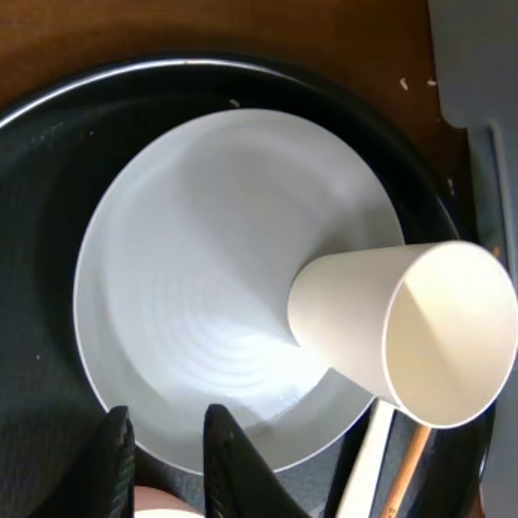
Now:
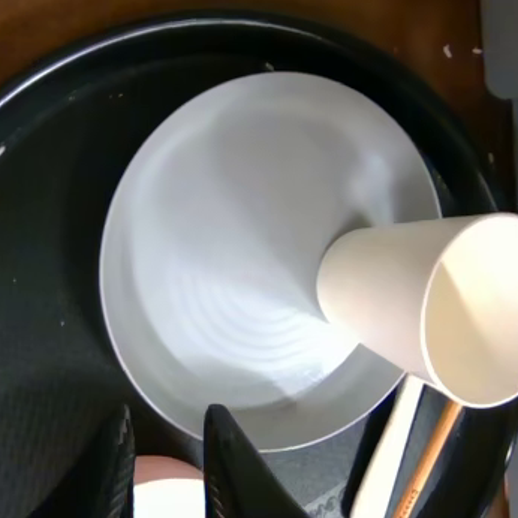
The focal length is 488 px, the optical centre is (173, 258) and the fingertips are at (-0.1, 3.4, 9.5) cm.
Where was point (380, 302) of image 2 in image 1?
[346, 327]
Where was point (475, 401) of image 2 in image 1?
[439, 423]
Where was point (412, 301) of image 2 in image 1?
[375, 327]
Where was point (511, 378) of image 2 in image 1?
[472, 398]
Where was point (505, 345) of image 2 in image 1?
[466, 366]
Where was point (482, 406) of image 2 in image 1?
[446, 426]
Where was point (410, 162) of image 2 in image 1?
[373, 191]
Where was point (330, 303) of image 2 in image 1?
[300, 327]
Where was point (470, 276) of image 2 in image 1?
[432, 299]
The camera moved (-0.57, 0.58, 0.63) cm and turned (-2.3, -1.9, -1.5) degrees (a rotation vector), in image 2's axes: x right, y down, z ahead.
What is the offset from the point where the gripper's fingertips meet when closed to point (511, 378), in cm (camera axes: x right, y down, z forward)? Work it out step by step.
Same point in image 1: (472, 398)
Lens distortion: small
Corrected for the turn = (472, 398) rotated by (2.3, 1.9, 1.5) degrees = (488, 388)
Parallax in x = 488 - 511 = -23 px
Pixels from centre = 488 - 173 = 315 px
Depth = (focal length * move right - pixels from centre * move ahead) / parallax = (488 * (-0.57) - 315 * 0.63) / (-23) = (-278.16 - 198.45) / (-23) = -476.61 / (-23) = 20.7 cm
Right of the camera ~ 14.5 cm
Down from the camera ~ 5.1 cm
Offset = (right, down, depth) - fingertips = (14.5, 5.1, 20.7) - (-0.1, 3.4, 9.5) = (14.6, 1.7, 11.2) cm
Between the fingers? no
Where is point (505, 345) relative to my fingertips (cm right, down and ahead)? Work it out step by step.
Same point in image 1: (466, 366)
Lens distortion: small
Corrected for the turn = (466, 366) rotated by (2.3, 1.9, 1.5) degrees = (483, 356)
Parallax in x = 483 - 505 = -22 px
Pixels from centre = 483 - 173 = 310 px
Depth = (focal length * move right - pixels from centre * move ahead) / parallax = (488 * (-0.57) - 310 * 0.63) / (-22) = (-278.16 - 195.3) / (-22) = -473.46 / (-22) = 21.5 cm
Right of the camera ~ 14.8 cm
Down from the camera ~ 3.9 cm
Offset = (right, down, depth) - fingertips = (14.8, 3.9, 21.5) - (-0.1, 3.4, 9.5) = (14.9, 0.5, 12.0) cm
Between the fingers? no
